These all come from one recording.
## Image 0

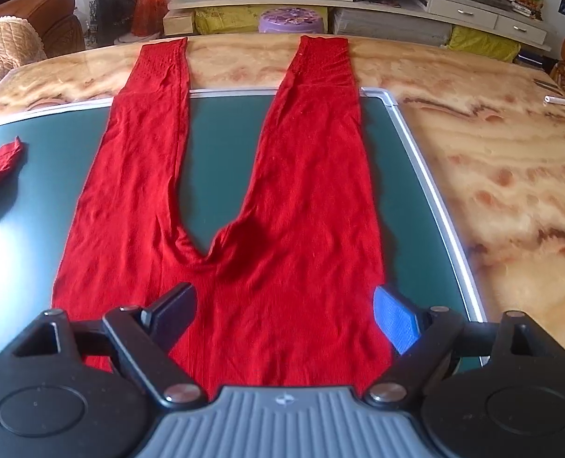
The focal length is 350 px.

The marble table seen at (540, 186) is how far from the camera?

Roughly 15.8 inches.

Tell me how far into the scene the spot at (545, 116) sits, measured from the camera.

Roughly 20.7 inches.

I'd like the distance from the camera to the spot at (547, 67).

Roughly 68.3 inches.

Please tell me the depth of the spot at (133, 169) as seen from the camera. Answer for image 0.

Roughly 14.8 inches.

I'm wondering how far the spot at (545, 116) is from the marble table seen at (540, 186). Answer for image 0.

Roughly 10.2 inches.

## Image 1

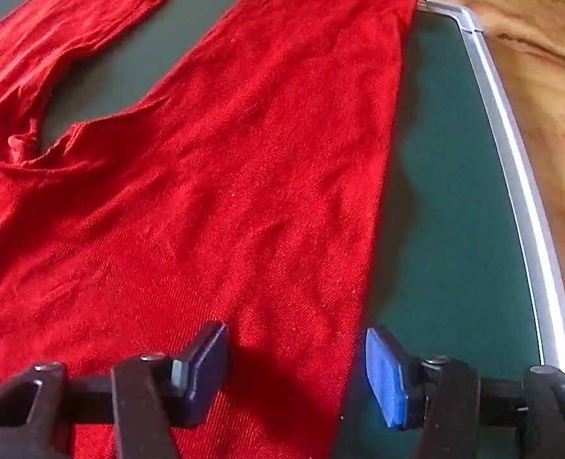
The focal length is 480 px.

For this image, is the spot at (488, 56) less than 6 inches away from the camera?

No.

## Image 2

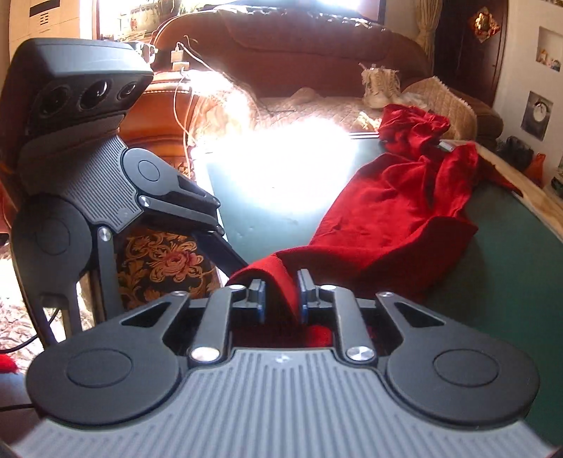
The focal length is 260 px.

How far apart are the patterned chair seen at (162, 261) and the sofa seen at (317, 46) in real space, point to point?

Roughly 51.7 inches.

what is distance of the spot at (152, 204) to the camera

Roughly 5.8 inches.

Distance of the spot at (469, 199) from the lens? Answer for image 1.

Roughly 8.7 inches.

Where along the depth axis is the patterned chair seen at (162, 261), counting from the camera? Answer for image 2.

Roughly 32.1 inches.

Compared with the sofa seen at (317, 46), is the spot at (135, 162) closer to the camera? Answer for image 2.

Yes.

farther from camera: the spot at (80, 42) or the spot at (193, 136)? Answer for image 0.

The spot at (80, 42).

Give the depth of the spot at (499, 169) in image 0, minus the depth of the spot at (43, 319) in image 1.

10.0 inches.

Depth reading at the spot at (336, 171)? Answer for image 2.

Roughly 18.6 inches.

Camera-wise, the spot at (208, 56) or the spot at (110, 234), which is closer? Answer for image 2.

The spot at (110, 234).

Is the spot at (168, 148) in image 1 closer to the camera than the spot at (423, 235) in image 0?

Yes.

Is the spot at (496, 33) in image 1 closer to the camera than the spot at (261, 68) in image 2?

Yes.

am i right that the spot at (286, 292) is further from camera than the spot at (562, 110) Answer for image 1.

No.

